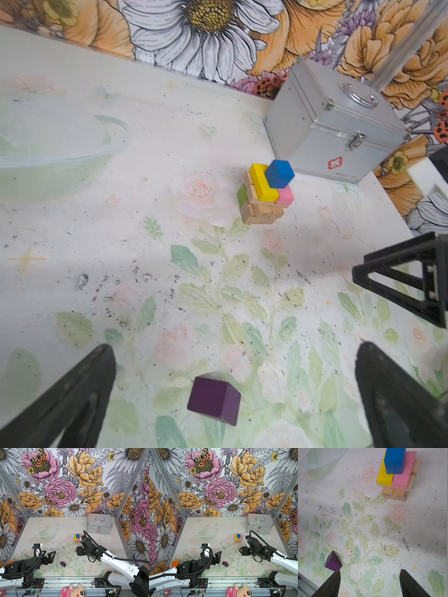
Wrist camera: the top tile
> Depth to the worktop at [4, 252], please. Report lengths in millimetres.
268 mm
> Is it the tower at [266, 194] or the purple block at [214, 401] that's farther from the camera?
the tower
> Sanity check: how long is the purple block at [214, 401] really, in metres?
0.05 m
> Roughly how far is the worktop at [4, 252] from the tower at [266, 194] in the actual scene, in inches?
13 in
